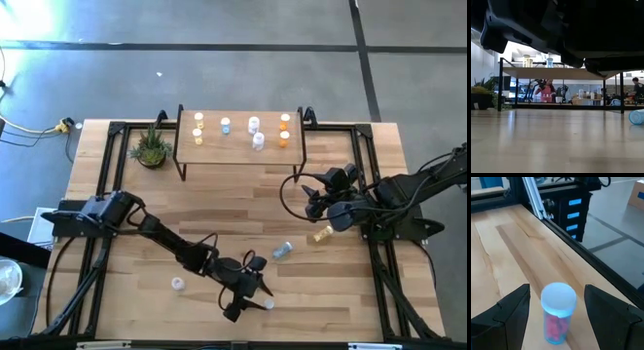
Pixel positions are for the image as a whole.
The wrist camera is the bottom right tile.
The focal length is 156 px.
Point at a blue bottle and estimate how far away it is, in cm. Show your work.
Position in the image: (556, 312)
Edge pixels: (543, 313), (572, 313)
Size in pixels = 572 − 543 = 29 px
Actual size ≈ 2.2 cm
Distance = focal length × actual size / size in pixels = 156 × 2.2 / 29 = 11.8 cm
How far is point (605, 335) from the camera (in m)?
0.078
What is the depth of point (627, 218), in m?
2.364
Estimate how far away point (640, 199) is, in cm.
254.8
